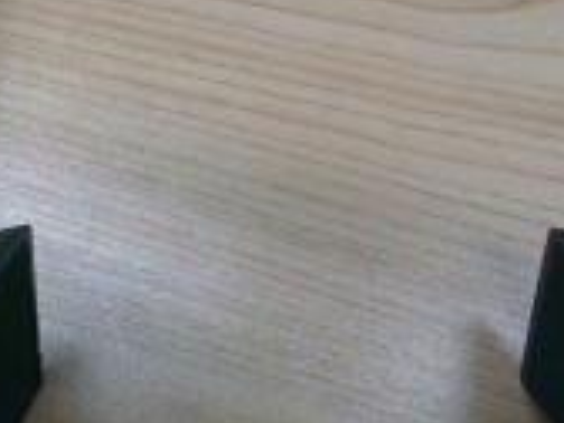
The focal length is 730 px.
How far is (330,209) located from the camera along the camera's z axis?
0.12 meters

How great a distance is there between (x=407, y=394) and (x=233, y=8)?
0.247ft

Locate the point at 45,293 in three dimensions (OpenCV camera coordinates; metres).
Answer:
(-0.035, 0.012, 0.105)

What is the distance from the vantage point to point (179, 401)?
98mm

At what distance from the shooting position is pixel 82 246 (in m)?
0.11

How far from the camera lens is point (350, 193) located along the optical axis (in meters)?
0.12

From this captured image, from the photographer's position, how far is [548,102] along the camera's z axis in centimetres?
13.0

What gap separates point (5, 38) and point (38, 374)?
0.211ft

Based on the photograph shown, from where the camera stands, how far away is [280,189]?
0.12 m

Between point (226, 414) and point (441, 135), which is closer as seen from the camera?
point (226, 414)

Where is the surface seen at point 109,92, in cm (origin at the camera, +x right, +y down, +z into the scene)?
(-3.0, -2.0, 12.3)

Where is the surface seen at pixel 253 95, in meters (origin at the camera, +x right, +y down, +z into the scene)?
(-0.005, -0.020, 0.126)

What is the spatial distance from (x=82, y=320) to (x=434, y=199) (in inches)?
2.28

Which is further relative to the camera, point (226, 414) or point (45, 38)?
point (45, 38)

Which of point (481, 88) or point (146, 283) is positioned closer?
point (146, 283)

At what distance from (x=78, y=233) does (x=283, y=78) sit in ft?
0.15

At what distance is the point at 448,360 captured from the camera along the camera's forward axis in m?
0.10

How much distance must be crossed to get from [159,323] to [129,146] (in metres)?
0.03

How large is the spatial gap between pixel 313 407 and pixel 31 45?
81mm

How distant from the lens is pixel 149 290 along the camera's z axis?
0.11m

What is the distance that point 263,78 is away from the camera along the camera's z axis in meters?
0.13
